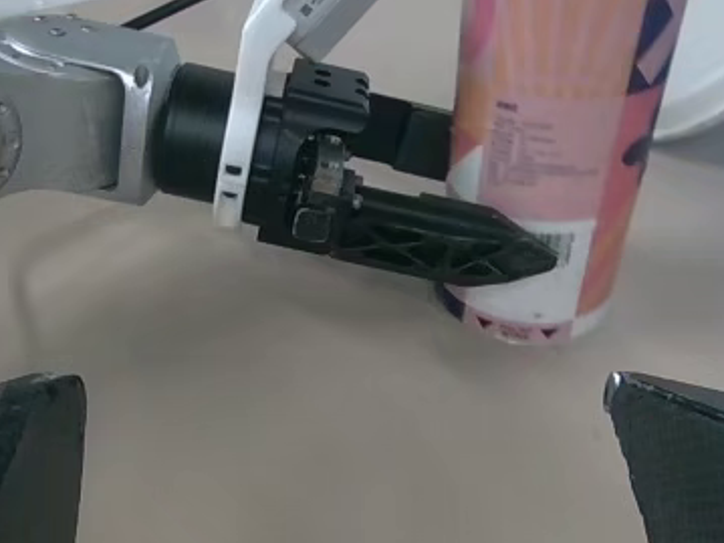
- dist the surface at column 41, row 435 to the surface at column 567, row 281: 0.226 m
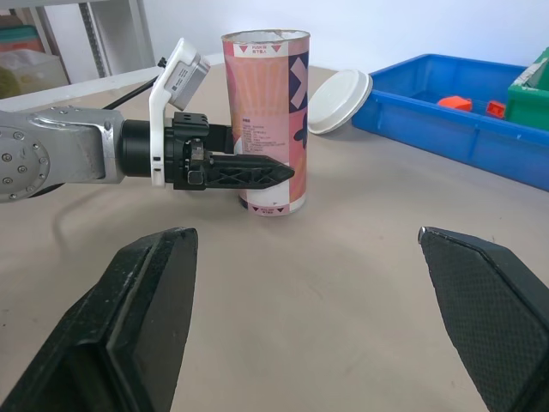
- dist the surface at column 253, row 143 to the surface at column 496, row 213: 0.230 m
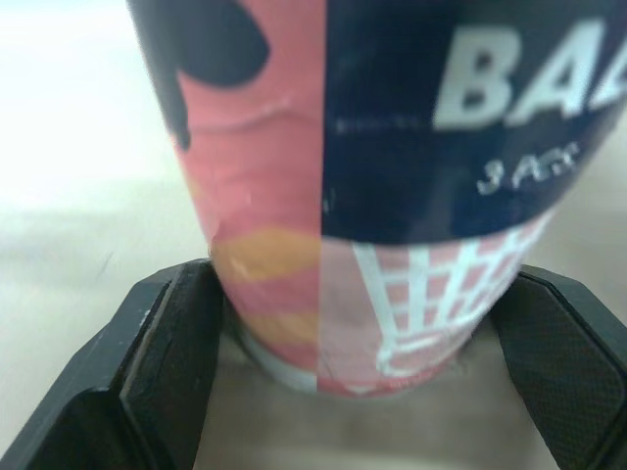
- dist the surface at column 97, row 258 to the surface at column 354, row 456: 0.085 m
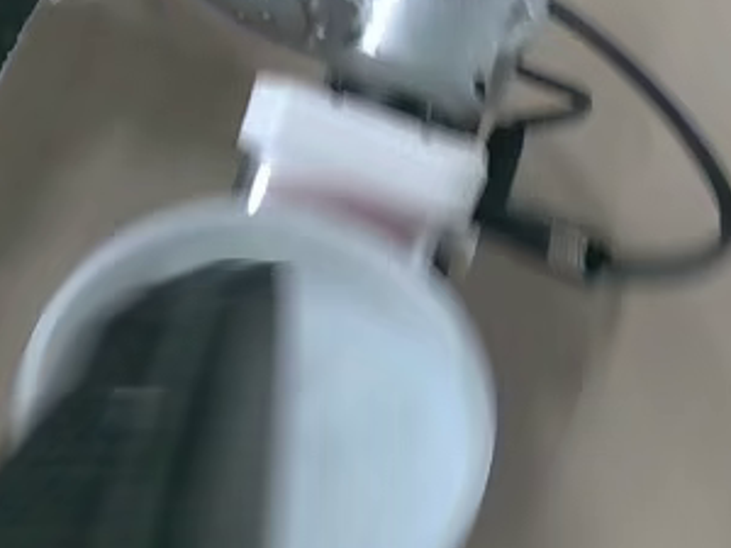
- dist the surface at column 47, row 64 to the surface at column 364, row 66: 0.134 m
